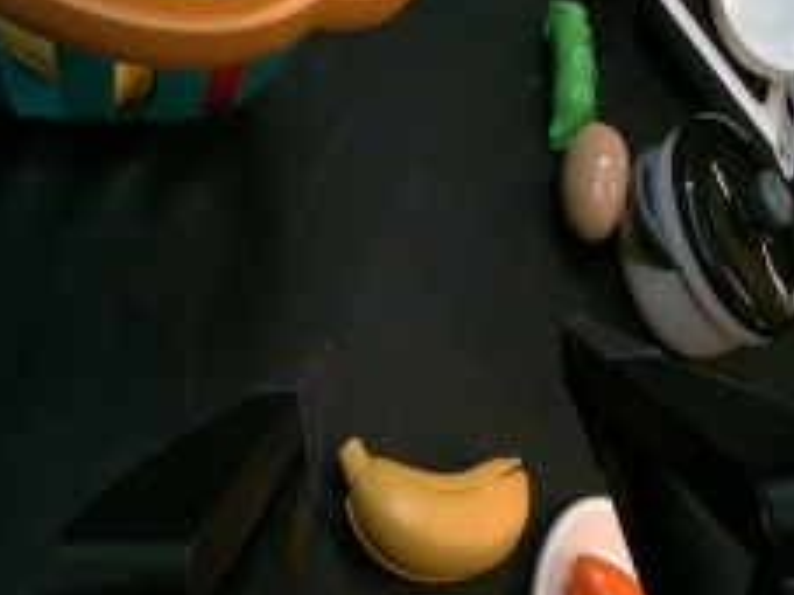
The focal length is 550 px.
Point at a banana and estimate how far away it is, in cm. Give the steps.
Pixel: (438, 509)
Endpoints: (348, 506), (526, 526)
Apparent span = √((526 − 348)² + (526 − 506)²) = 179 px
Real span ≈ 10.2 cm
Distance = focal length × real span / apparent span = 550 × 10.2 / 179 = 31.3 cm
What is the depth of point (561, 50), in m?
0.480
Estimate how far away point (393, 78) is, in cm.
40.1
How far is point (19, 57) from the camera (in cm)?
25.5
